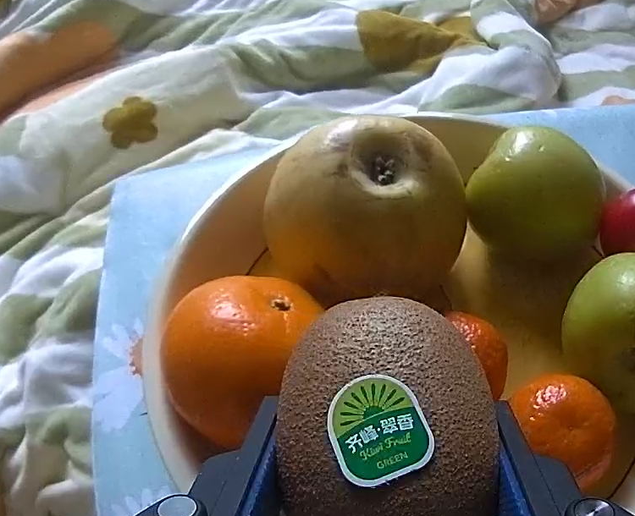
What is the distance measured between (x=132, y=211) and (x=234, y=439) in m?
0.154

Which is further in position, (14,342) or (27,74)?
(27,74)

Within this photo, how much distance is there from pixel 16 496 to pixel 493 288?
42.6cm

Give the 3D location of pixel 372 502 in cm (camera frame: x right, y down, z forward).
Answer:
(0.9, 4.4, 8.6)

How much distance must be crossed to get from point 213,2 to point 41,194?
400 mm

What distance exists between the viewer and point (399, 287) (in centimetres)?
16.4

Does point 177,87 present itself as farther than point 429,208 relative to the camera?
Yes

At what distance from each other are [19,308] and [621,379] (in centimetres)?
49.6

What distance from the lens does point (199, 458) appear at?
5.45 inches

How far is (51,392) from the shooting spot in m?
0.375

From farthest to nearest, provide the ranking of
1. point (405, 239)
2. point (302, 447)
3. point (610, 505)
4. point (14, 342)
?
point (14, 342) → point (405, 239) → point (302, 447) → point (610, 505)

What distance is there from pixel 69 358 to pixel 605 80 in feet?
2.307

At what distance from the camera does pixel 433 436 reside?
0.089 metres

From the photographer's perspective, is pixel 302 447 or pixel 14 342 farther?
pixel 14 342

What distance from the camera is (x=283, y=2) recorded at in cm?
68.9

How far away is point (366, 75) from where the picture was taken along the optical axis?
2.025 ft

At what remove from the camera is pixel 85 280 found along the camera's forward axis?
1.362 feet

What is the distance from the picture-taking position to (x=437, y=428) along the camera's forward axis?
3.56 inches

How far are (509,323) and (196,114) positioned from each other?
0.485 m

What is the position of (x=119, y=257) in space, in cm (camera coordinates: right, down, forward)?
(-9.2, -0.1, 23.1)

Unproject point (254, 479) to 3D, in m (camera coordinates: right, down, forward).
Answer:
(-0.012, 0.040, 0.089)

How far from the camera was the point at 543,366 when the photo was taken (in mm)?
171

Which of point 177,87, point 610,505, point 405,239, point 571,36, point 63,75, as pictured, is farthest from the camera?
point 571,36
